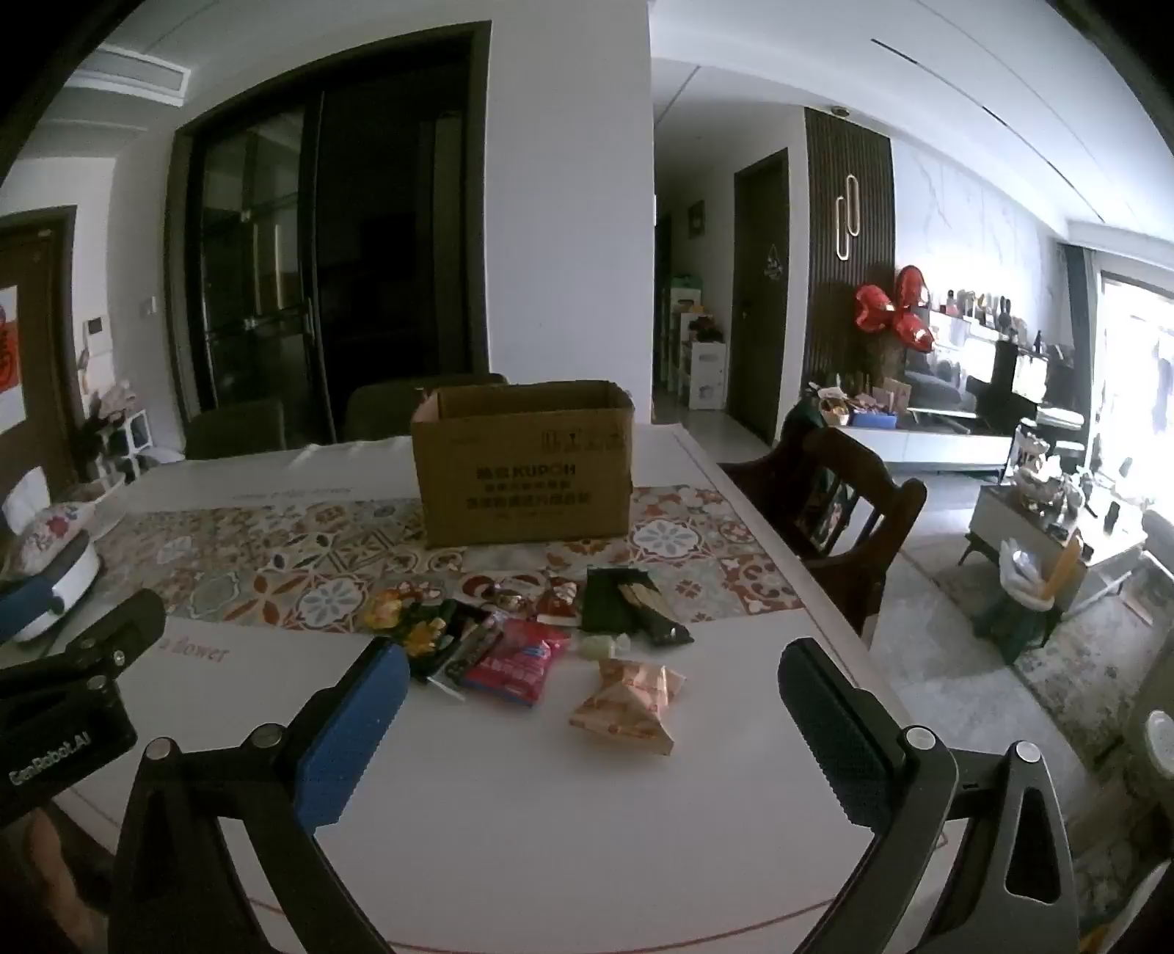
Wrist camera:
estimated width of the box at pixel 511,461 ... 22.7 cm
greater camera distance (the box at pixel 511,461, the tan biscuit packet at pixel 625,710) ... the box
